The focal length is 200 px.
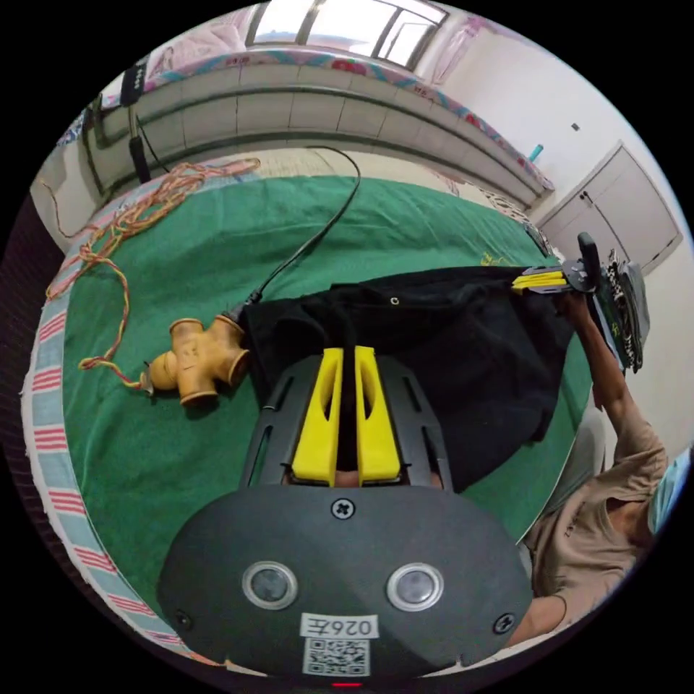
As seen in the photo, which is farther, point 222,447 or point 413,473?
point 222,447

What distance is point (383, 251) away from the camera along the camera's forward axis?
0.858ft

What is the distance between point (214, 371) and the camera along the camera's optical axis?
0.139 metres

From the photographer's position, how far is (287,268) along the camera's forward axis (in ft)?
0.694

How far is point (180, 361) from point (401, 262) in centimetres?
28.2

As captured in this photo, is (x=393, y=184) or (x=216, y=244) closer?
(x=216, y=244)

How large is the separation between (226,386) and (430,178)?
2.161ft

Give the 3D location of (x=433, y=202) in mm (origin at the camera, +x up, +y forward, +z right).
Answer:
(307, 326, 170)

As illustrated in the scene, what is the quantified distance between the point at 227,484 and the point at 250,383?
0.092 meters

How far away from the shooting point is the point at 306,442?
0.070m

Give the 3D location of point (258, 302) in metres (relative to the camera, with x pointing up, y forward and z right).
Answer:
(0.049, 0.182, -0.088)

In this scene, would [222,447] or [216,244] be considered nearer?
[222,447]

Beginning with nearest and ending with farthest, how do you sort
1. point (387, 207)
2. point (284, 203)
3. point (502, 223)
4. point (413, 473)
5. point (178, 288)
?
point (413, 473), point (178, 288), point (284, 203), point (387, 207), point (502, 223)

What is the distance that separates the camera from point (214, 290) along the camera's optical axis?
183 mm

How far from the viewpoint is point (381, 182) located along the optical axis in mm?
298

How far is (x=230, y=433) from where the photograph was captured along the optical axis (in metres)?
0.148

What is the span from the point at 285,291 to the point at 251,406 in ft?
0.389

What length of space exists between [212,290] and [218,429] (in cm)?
14.1

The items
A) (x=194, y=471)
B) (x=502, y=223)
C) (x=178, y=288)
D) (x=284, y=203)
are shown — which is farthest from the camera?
(x=502, y=223)

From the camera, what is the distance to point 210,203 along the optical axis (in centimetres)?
19.5

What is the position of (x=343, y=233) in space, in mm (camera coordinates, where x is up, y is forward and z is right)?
(155, 239, -9)

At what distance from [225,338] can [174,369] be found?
5.1 cm

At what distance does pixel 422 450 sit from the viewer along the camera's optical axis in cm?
6.7
